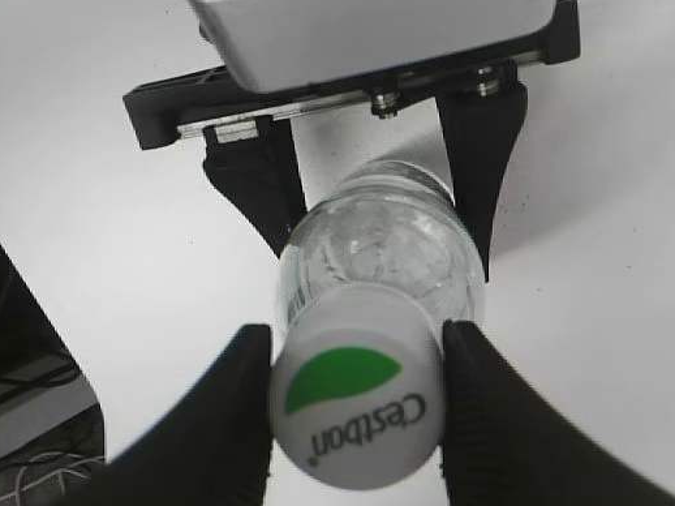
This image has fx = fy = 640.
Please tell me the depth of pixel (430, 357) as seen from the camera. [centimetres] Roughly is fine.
~10 cm.

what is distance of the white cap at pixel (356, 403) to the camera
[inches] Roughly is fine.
~4 in.

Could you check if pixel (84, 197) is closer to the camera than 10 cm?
No.

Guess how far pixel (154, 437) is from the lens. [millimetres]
~83 mm.

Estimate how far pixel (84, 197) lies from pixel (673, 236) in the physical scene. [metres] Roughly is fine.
~0.26 m.

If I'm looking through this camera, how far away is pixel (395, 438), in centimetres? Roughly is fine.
~10 cm.

